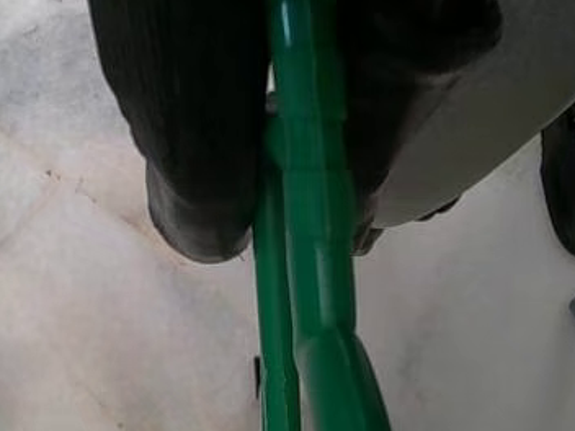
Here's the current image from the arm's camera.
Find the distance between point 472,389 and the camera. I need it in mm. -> around 605 mm
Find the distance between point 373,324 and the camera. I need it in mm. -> around 604 mm
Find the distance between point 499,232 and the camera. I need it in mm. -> around 625 mm
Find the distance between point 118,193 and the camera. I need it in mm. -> around 601 mm
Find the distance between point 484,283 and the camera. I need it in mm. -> around 618 mm
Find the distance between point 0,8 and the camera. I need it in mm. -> around 609 mm
